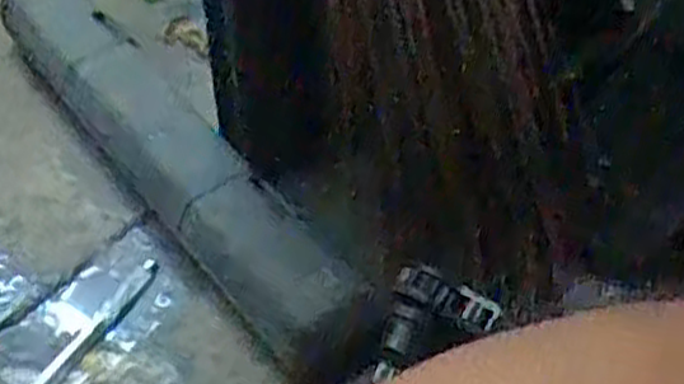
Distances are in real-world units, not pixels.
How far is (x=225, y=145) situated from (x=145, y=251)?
0.328 feet

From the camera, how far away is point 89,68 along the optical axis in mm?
795

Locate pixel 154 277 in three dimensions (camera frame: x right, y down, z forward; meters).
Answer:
(-0.139, 0.063, 0.699)

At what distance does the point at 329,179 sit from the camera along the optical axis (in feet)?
2.11

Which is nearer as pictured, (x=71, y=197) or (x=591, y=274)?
(x=591, y=274)

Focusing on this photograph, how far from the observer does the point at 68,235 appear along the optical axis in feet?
2.43

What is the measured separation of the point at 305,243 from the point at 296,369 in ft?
0.28

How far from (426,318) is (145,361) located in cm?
19.7

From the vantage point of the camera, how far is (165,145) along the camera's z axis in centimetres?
74.3

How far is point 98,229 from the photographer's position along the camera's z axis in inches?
29.05

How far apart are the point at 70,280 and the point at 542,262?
347 millimetres

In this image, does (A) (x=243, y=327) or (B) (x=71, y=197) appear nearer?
(A) (x=243, y=327)

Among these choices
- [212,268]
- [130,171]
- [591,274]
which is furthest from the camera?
[130,171]

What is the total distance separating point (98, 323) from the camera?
0.68m

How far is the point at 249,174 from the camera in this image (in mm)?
691

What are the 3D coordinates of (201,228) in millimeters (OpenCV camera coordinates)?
(-103, 27, 694)

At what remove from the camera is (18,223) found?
0.76 meters

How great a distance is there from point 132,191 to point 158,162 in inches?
1.20

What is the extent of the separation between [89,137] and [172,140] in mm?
86

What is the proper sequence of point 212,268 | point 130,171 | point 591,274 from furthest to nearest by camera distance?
1. point 130,171
2. point 212,268
3. point 591,274

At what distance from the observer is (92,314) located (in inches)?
26.99

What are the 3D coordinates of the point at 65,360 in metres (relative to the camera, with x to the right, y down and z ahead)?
(-0.195, 0.119, 0.666)

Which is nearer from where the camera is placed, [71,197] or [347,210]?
[347,210]
